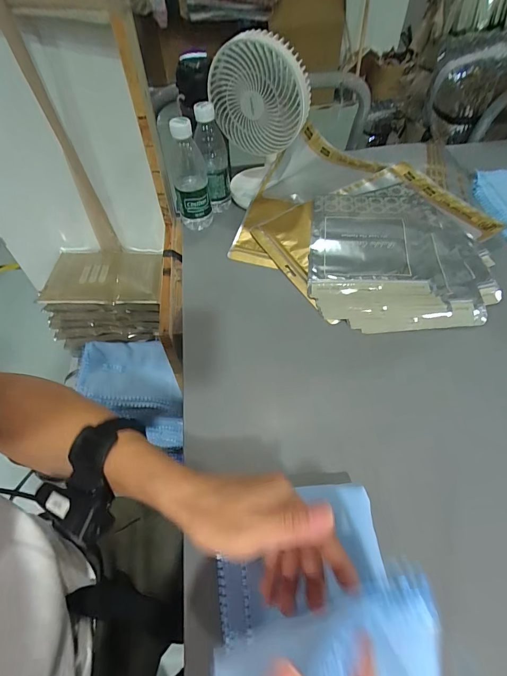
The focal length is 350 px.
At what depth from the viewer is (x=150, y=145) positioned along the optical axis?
53.9 centimetres

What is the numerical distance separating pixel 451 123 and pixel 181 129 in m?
0.686

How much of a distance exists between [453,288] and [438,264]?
4.8 centimetres

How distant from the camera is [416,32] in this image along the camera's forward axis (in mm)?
1060

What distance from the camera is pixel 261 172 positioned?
2.315 feet

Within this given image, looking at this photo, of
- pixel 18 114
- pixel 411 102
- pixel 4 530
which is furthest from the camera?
pixel 411 102

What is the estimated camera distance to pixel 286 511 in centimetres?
24.4

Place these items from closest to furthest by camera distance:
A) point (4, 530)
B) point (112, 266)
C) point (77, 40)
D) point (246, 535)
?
1. point (246, 535)
2. point (4, 530)
3. point (77, 40)
4. point (112, 266)

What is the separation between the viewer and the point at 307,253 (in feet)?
1.920

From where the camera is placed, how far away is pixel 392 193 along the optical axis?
0.658 m

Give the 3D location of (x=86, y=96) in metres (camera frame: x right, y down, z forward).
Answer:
(-0.248, -0.358, 0.515)

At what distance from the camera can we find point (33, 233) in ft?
2.276

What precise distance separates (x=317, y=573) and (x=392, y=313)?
343 mm

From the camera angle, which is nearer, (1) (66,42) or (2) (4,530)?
(2) (4,530)

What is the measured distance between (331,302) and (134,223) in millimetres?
471

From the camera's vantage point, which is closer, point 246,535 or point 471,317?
point 246,535

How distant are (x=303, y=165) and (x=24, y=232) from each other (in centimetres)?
56.8

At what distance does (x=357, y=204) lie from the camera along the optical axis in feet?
2.083

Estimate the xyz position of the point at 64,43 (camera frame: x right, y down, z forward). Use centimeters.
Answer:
(-24.4, -38.0, 44.8)

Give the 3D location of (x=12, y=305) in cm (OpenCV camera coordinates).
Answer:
(-112.2, -14.9, 161.6)

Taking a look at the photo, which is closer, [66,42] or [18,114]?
[66,42]

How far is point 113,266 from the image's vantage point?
0.734 metres

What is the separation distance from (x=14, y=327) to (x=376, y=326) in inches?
69.45
